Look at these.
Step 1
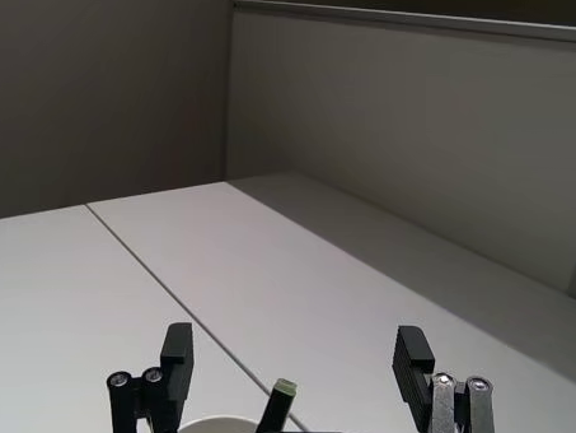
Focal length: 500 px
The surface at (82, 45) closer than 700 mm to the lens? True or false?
False.
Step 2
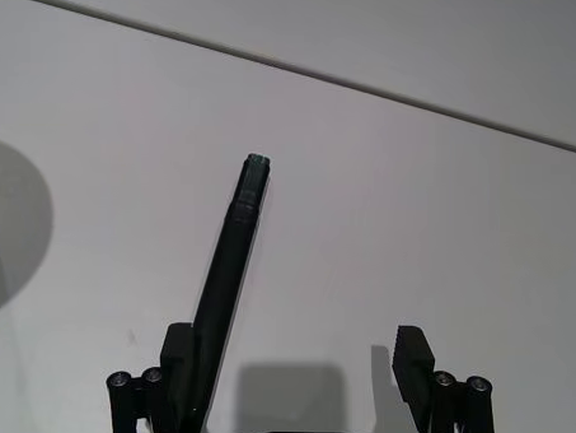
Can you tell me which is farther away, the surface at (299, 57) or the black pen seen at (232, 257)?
Measured from the camera, the farther of the surface at (299, 57) and the black pen seen at (232, 257) is the surface at (299, 57).
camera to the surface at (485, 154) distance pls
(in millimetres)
The surface at (485, 154) is at a depth of 295 mm.
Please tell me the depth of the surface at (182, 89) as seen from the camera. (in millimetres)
From where the picture was taken, the surface at (182, 89) is about 272 mm away.
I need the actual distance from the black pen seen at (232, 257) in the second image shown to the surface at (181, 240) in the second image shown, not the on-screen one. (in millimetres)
The distance separating the black pen seen at (232, 257) in the second image shown and the surface at (181, 240) in the second image shown is roughly 30 mm.
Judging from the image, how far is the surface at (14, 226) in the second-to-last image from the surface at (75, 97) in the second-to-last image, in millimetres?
The Euclidean distance from the surface at (14, 226) in the second-to-last image to the surface at (75, 97) in the second-to-last image measures 794 mm.
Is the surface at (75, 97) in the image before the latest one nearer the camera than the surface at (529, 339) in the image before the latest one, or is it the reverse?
The nearer to the camera, of the surface at (75, 97) in the image before the latest one and the surface at (529, 339) in the image before the latest one, is the surface at (529, 339) in the image before the latest one.
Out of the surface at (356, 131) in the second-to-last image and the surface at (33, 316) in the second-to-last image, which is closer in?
Comparing the surface at (356, 131) in the second-to-last image with the surface at (33, 316) in the second-to-last image, the nearer to the camera is the surface at (33, 316) in the second-to-last image.
